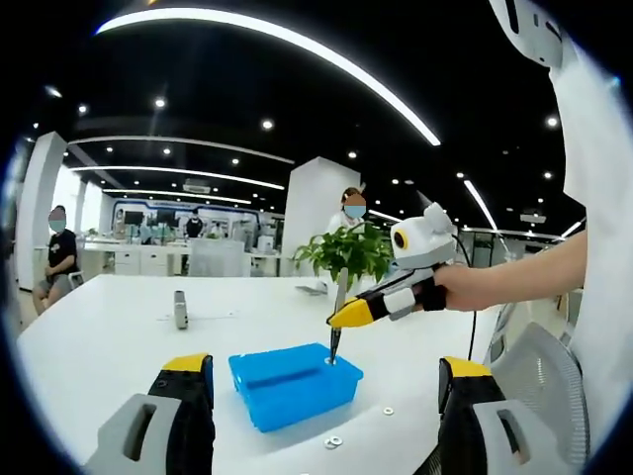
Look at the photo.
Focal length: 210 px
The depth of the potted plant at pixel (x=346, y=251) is 762 mm.
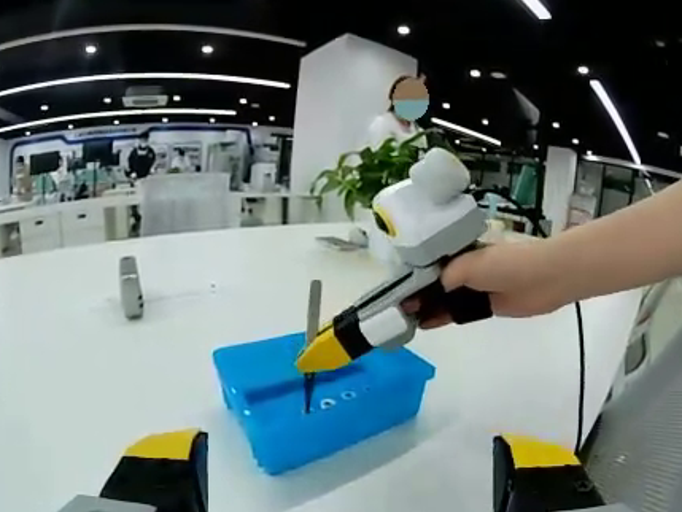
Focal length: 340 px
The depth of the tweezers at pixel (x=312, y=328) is 266 mm.
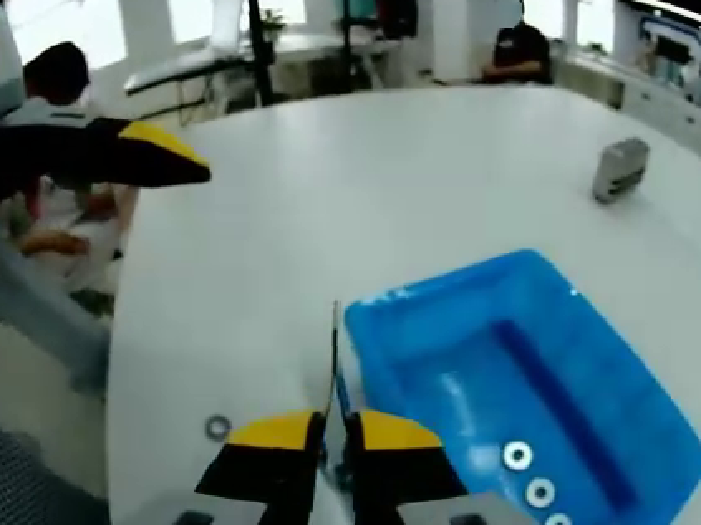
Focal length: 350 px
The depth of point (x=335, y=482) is 146 mm.
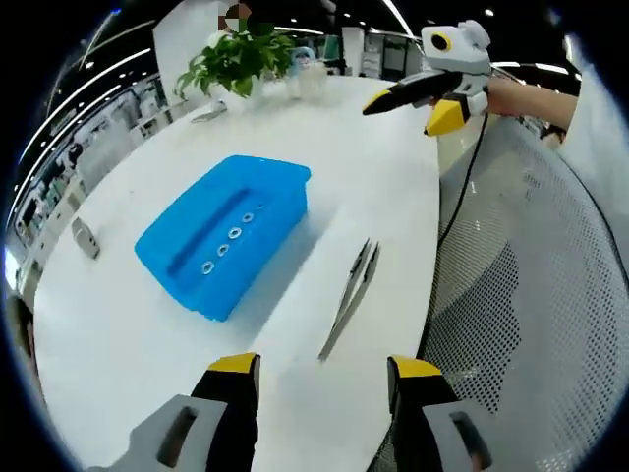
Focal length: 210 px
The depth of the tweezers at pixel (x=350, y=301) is 173 mm.
